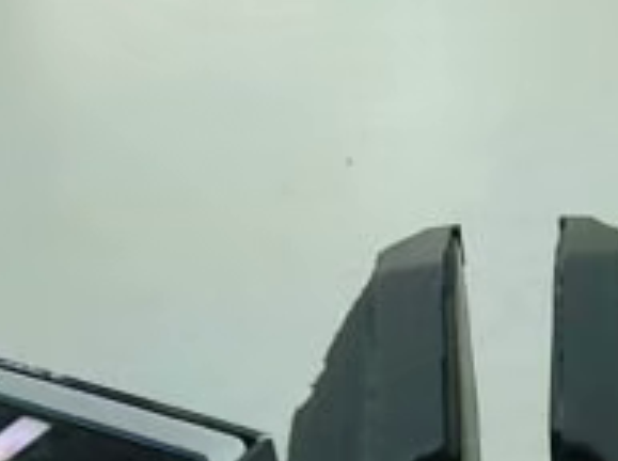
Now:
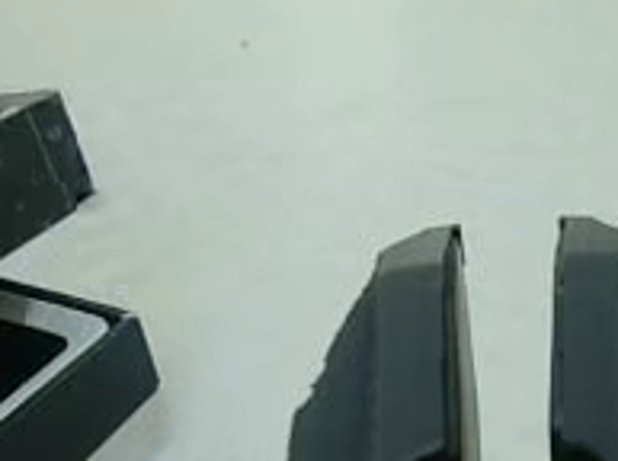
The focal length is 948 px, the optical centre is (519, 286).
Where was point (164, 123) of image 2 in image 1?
[280, 241]
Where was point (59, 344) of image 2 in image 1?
out of view
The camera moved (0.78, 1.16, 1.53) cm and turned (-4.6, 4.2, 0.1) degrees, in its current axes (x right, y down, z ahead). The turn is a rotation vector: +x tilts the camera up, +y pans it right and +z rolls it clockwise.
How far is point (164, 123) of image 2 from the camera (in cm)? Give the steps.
In image 1: (280, 241)
Lens distortion: small
Without the rotation = (280, 241) rotated by (4.6, -4.2, -0.1) degrees = (202, 163)
Disparity in y = 163 - 123 = 40 px
Pixels from centre = 163 - 286 = -123 px
Depth = (focal length * move down - pixels from centre * move ahead) / disparity = (948 * 1.16 - (-123) * 1.53) / 40 = (1099.68 - (-188.19)) / 40 = 1287.87 / 40 = 32.2 cm
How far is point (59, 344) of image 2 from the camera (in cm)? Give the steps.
In image 1: out of view, so can't triangulate
Depth ~ 19.8 cm
